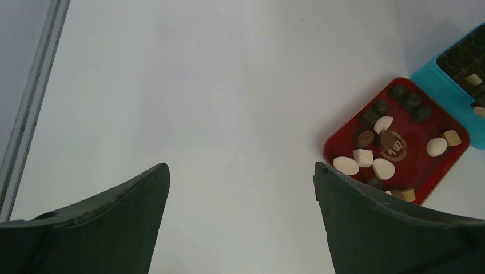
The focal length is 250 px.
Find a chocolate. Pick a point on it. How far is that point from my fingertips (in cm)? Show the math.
Where the fingertips would meet: at (241, 167), depth ≈ 14.9 cm
Chocolate: at (364, 139), depth ≈ 40.0 cm
Forward = object depth - fingertip depth = 40.0 - 14.9 = 25.1 cm
Right of the fingertips ≈ 19.9 cm
Down from the fingertips ≈ -1.5 cm
Distance = √(forward² + right² + down²) = √(25.1² + 19.9² + (-1.5)²) = 32.1 cm
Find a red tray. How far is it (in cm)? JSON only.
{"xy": [421, 169], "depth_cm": 40.8}
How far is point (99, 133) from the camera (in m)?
0.374
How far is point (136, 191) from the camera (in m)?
0.102
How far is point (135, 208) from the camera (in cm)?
10.0
